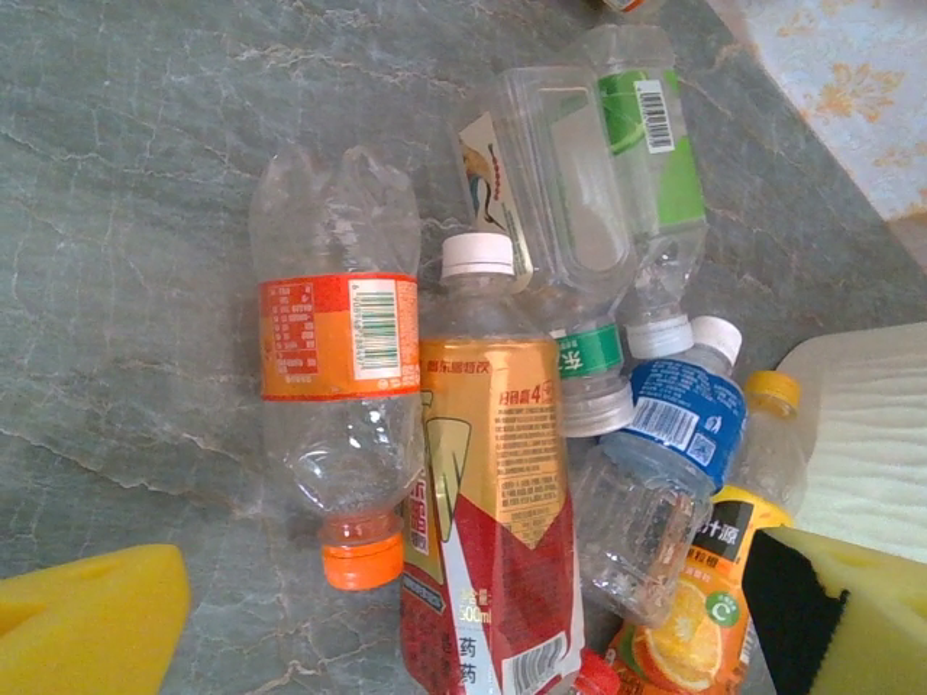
Prompt: Does the white label at (655,116) lie closer than 100 mm to the tips of the claw? Write 1 for yes and 0 for no.
Response: 0

